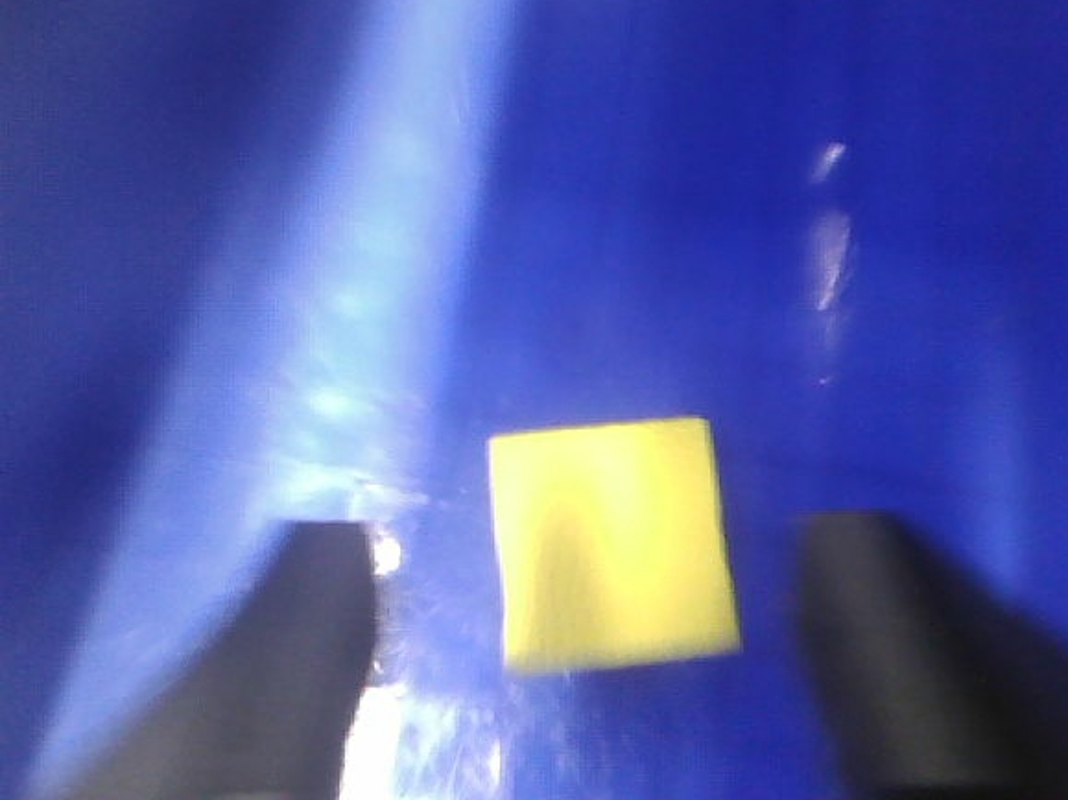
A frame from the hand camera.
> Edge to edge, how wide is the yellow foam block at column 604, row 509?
The yellow foam block at column 604, row 509: about 5.8 cm.
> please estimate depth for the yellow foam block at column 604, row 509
I'd estimate 23.6 cm.
